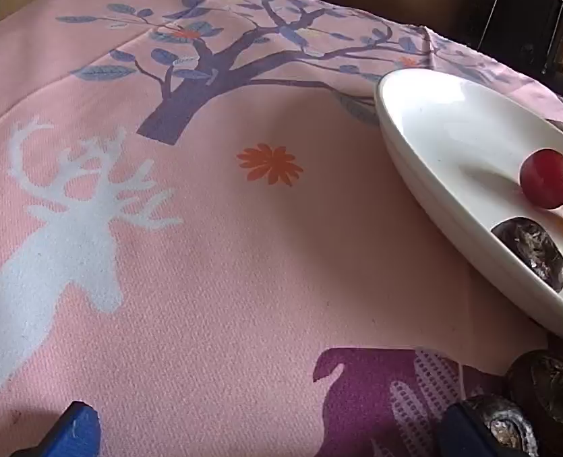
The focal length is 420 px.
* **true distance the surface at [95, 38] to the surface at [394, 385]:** 13.0 inches
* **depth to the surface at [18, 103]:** 8.0 inches
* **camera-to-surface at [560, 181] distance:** 8.6 inches
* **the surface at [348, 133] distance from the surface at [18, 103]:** 7.9 inches
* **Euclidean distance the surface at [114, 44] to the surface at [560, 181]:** 13.1 inches
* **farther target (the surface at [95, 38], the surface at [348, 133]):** The surface at [95, 38]
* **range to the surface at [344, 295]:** 6.3 inches
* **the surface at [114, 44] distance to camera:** 11.4 inches
